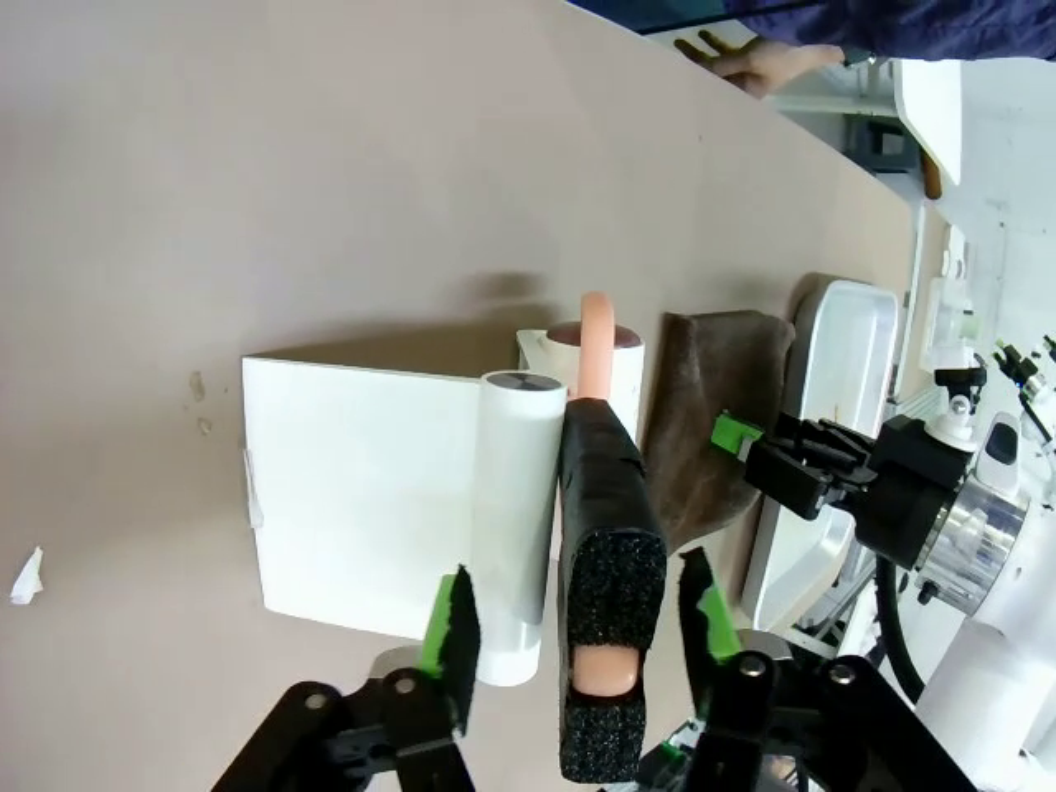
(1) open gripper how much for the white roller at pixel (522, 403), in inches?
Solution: 1 in
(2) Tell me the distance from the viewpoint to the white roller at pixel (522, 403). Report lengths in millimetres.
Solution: 168 mm
